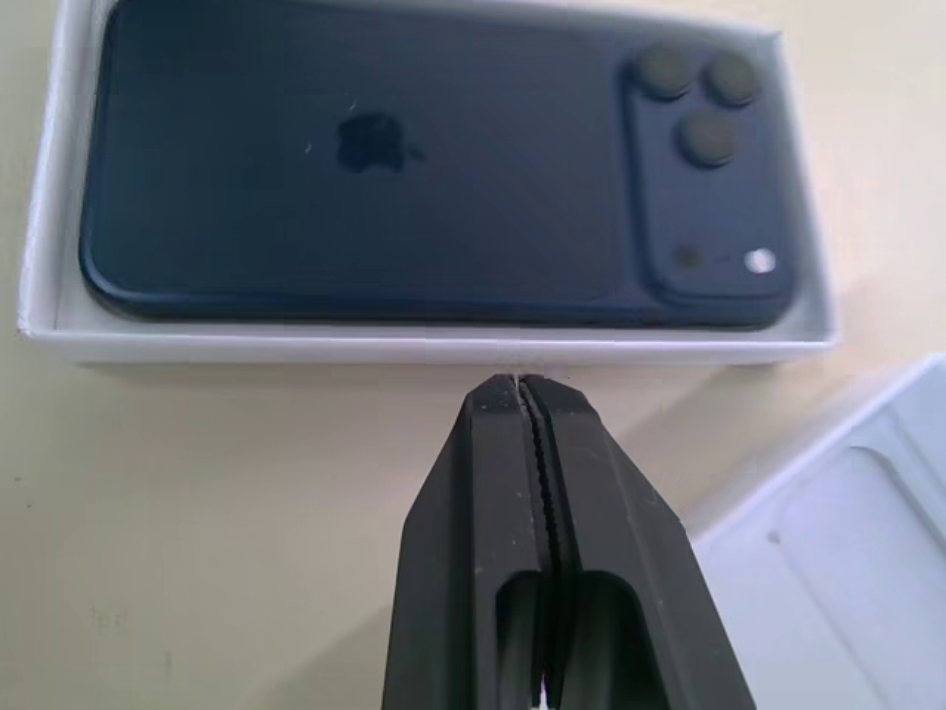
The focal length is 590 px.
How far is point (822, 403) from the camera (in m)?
0.159
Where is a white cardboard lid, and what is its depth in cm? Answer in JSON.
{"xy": [825, 562], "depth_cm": 14.7}
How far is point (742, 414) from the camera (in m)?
0.154
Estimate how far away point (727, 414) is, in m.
0.154
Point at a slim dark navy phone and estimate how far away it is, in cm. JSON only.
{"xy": [602, 191], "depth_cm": 13.6}
